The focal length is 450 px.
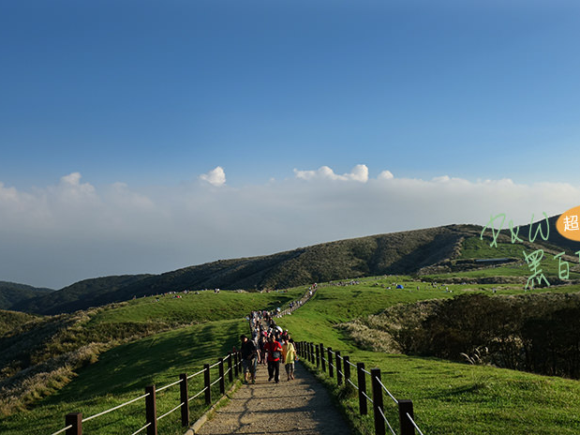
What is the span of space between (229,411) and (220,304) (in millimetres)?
61113

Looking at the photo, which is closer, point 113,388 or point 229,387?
point 229,387

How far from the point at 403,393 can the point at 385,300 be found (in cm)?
5620

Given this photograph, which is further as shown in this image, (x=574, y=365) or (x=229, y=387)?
(x=574, y=365)

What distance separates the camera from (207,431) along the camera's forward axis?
36.4 ft

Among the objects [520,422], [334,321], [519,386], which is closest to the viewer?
[520,422]

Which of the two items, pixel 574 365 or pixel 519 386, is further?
pixel 574 365

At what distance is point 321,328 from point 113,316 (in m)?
33.5

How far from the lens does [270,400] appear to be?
14979 millimetres

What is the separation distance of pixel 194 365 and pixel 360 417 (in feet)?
51.7

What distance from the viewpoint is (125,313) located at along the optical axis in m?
65.3

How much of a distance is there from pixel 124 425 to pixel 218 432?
3523mm

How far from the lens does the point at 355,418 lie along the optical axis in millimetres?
11351

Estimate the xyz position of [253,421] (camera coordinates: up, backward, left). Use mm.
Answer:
(-5480, -11925, 1003)

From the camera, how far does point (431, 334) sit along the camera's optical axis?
41710 millimetres

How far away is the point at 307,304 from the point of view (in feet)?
219

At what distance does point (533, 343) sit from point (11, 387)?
38956 mm

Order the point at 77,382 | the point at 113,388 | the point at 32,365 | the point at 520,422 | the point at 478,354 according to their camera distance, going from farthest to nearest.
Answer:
the point at 32,365, the point at 478,354, the point at 77,382, the point at 113,388, the point at 520,422

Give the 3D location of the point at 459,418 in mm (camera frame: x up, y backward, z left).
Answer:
(-4823, -11080, -4013)

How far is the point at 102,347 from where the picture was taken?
43.1 metres

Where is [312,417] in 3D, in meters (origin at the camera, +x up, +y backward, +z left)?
(-5.46, -12.24, -0.58)

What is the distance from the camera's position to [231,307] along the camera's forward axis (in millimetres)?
72405

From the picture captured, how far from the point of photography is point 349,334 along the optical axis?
4626 centimetres
